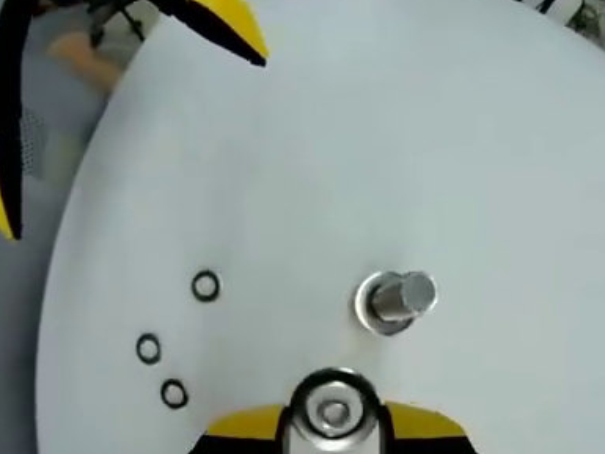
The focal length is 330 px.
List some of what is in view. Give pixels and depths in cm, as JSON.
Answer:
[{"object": "washer", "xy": [335, 380], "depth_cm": 12.1}, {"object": "large bolt", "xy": [396, 300], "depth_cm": 13.3}]

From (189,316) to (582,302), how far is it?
0.288m

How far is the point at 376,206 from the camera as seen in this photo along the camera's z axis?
208 millimetres

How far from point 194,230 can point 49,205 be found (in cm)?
13.6

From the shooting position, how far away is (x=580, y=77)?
0.264 meters

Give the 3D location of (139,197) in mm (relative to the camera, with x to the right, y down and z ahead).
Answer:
(-112, -23, 210)

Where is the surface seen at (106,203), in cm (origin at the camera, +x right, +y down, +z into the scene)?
(-14.0, -2.0, 20.9)

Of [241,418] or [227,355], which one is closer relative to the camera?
[241,418]

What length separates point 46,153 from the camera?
20.3cm

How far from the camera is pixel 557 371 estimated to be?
17.4cm

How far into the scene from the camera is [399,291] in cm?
12.8

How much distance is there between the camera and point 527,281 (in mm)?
194

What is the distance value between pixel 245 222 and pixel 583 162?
303mm

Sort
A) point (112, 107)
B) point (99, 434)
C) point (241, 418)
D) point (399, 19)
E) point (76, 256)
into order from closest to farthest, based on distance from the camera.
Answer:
point (241, 418)
point (99, 434)
point (76, 256)
point (112, 107)
point (399, 19)

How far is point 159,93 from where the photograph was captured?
23.7 cm

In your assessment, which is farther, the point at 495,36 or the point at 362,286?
the point at 495,36

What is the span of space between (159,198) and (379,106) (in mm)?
168

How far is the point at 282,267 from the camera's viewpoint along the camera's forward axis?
19.6 cm
